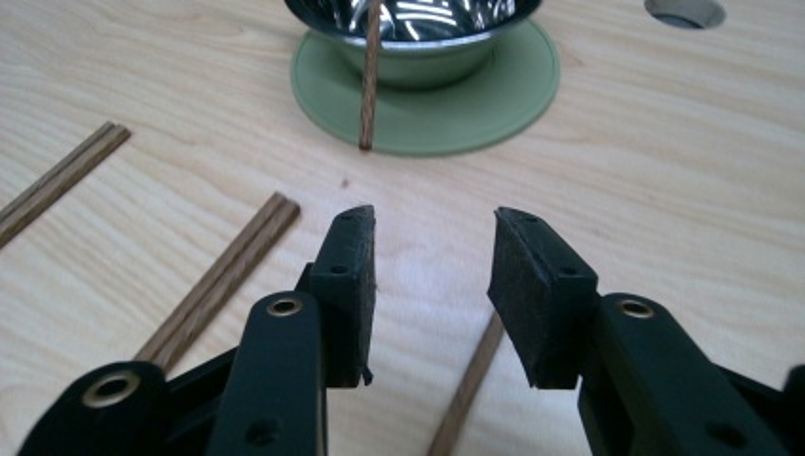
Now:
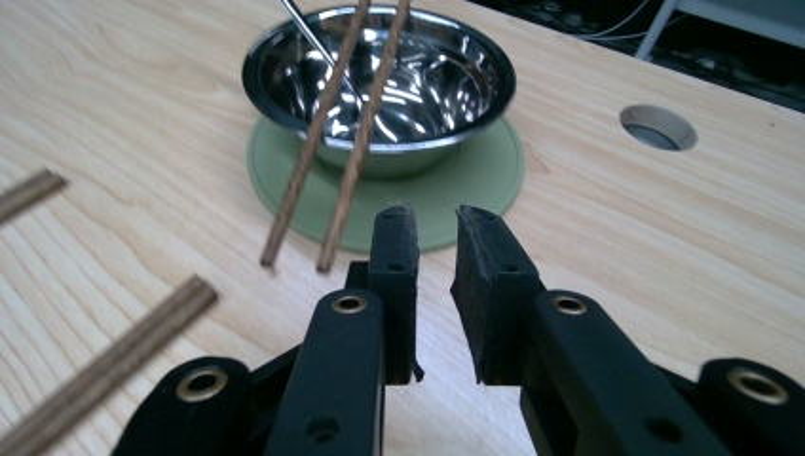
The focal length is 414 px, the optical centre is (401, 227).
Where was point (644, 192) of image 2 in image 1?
[680, 71]
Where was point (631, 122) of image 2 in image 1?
[656, 11]
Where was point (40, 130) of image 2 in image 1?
[89, 90]
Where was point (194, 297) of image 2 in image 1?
[280, 210]
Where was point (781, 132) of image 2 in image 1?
out of view
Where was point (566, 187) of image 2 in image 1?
[603, 76]
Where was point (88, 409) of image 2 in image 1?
[213, 311]
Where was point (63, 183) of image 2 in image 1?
[128, 133]
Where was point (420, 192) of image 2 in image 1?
[466, 97]
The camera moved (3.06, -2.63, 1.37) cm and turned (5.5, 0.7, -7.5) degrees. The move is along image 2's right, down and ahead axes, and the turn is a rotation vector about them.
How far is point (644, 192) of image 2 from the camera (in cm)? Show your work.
In image 1: (680, 71)
Lens distortion: small
Corrected for the turn = (680, 71) rotated by (-5.5, -0.7, 7.5) degrees = (680, 151)
Parallax in y = 151 − 192 = -41 px
Pixels from centre = 151 − 227 = -76 px
Depth = (focal length × move down − pixels from centre × move ahead) / parallax = (414 × (-2.63) − (-76) × 1.37) / (-41) = (-1088.82 − (-104.12)) / (-41) = -984.7 / (-41) = 24.0 cm
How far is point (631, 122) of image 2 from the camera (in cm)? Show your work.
In image 1: (656, 11)
Lens distortion: small
Corrected for the turn = (656, 11) rotated by (-5.5, -0.7, 7.5) degrees = (661, 93)
Parallax in x = 661 − 631 = 30 px
Pixels from centre = 661 − 401 = 260 px
Depth = (focal length × move right − pixels from centre × move ahead) / parallax = (414 × 3.06 − 260 × 1.37) / 30 = (1266.84 − 356.2) / 30 = 910.64 / 30 = 30.4 cm
